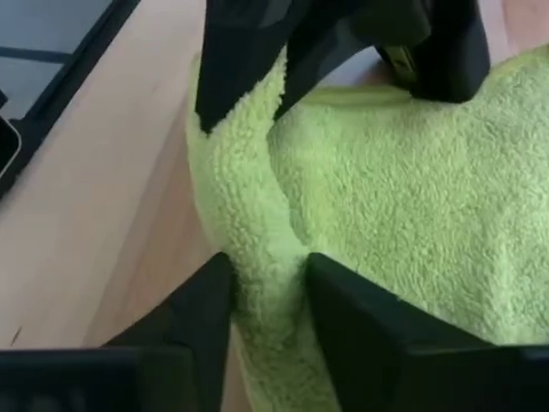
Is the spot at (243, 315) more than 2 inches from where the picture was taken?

Yes

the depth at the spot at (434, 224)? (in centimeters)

15.3 centimeters

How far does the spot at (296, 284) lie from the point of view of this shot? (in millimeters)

101 millimeters

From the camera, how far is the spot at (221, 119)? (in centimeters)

10.3 centimeters

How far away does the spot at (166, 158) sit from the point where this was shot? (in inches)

7.1 inches

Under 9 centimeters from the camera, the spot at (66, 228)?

No

